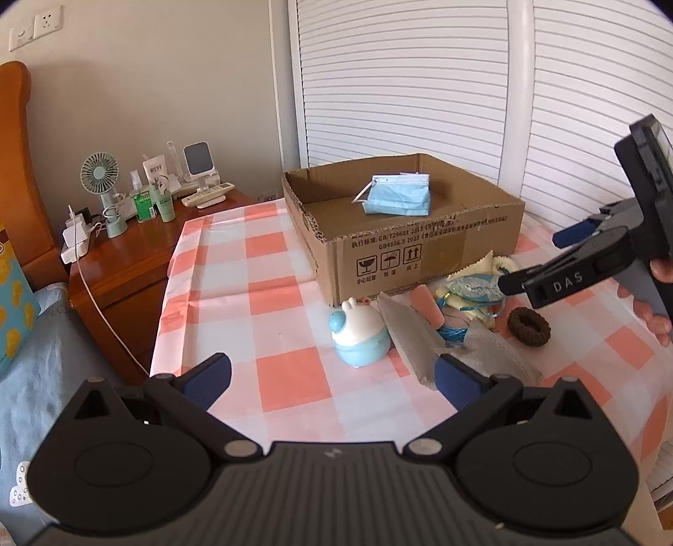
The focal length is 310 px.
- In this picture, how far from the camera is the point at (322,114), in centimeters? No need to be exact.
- I'd say 89 centimeters.
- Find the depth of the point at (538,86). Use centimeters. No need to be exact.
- Roughly 37 centimeters from the viewpoint.
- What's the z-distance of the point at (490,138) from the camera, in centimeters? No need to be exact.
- About 53 centimeters from the camera.
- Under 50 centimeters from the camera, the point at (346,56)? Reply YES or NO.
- NO
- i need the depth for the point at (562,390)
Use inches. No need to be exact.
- Around 3 inches.
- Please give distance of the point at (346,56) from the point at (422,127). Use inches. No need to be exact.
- About 13 inches.
